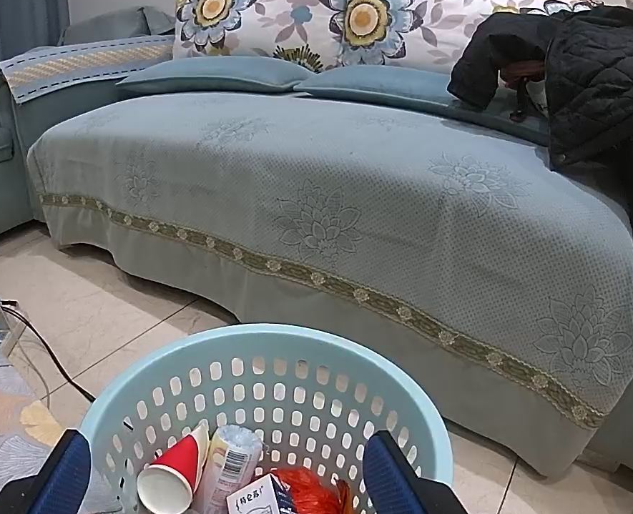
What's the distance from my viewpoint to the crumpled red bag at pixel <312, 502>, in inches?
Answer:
16 inches
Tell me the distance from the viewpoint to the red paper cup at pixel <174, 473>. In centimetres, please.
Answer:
32 centimetres
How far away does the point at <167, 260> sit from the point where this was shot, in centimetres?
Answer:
97 centimetres
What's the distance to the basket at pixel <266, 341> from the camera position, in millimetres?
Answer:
400 millimetres
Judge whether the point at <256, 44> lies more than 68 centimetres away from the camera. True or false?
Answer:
True
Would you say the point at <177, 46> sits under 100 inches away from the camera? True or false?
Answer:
True
